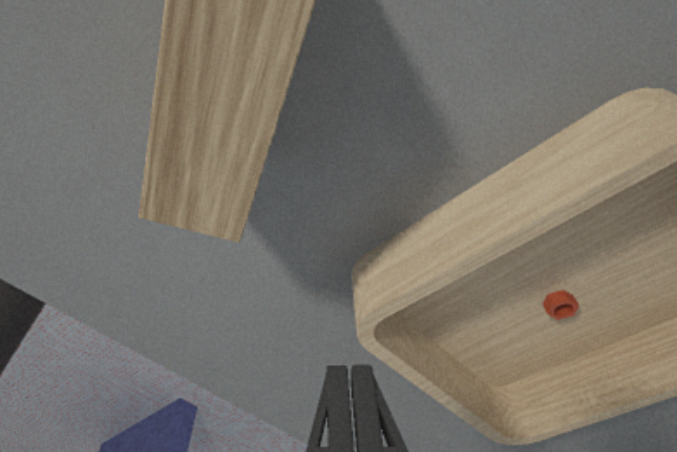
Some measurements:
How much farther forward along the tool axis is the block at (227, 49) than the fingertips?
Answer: 3.5cm.
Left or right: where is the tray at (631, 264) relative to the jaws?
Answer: Right.
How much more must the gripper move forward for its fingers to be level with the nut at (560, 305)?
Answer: 8.0cm.
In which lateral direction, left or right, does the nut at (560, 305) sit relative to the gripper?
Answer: Right.
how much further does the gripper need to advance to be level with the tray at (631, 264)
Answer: 8.0cm.
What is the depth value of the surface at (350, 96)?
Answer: 16.4cm.
